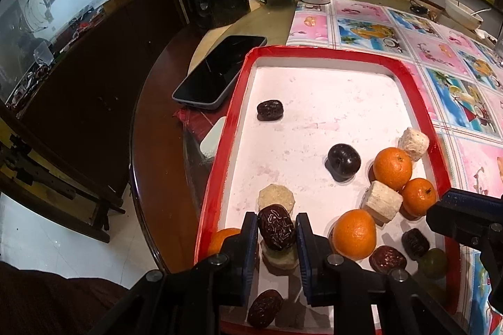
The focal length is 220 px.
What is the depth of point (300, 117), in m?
0.22
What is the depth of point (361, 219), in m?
0.14
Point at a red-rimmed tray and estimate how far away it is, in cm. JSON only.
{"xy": [357, 99], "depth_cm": 22.9}
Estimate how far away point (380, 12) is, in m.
0.39
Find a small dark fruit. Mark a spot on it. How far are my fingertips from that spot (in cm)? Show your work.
Where the fingertips would meet: pixel (275, 218), depth ≈ 13.1 cm
Small dark fruit: pixel (270, 110), depth ≈ 21.1 cm
Forward = object depth − fingertip depth = 21.1 − 13.1 = 8.0 cm
Right of the fingertips ≈ -0.6 cm
Down from the fingertips ≈ -8.7 cm
Total distance = √(forward² + right² + down²) = √(8.0² + (-0.6)² + (-8.7)²) = 11.8 cm
